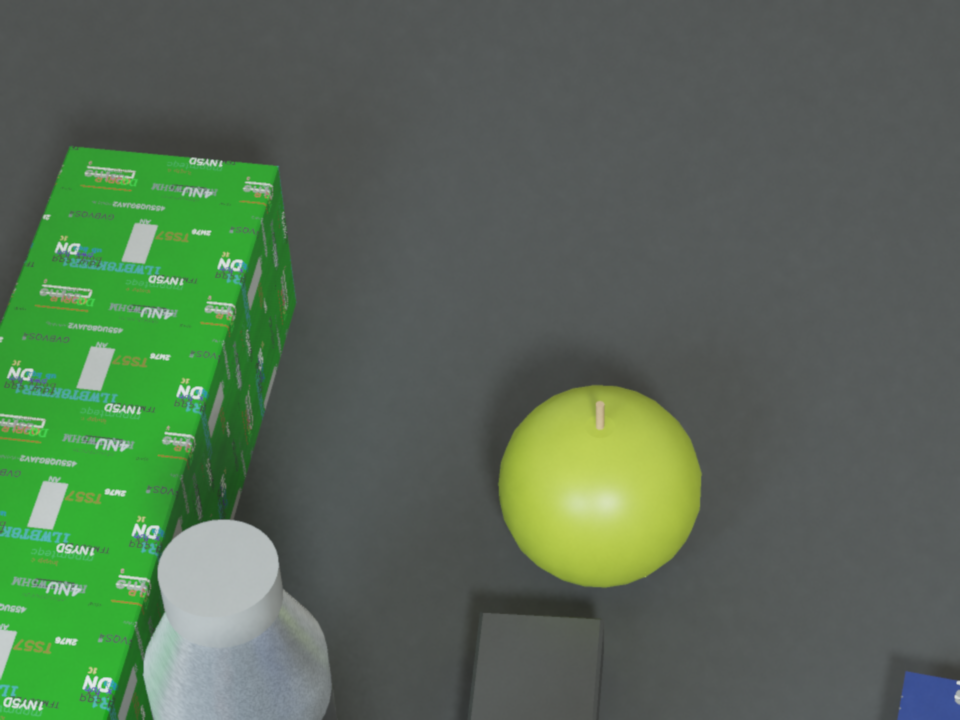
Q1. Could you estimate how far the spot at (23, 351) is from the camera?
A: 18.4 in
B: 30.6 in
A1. B: 30.6 in

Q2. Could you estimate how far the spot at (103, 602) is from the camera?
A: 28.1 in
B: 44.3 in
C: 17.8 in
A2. A: 28.1 in

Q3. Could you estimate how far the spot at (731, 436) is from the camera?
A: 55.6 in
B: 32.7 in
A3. B: 32.7 in

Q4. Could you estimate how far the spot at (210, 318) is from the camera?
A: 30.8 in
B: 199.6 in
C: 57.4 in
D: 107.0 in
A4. A: 30.8 in

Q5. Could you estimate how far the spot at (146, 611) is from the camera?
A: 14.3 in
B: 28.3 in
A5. B: 28.3 in

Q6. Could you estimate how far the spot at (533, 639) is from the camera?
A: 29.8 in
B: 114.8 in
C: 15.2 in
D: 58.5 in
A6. A: 29.8 in

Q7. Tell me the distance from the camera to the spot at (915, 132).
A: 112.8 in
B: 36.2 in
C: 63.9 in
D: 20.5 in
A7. B: 36.2 in

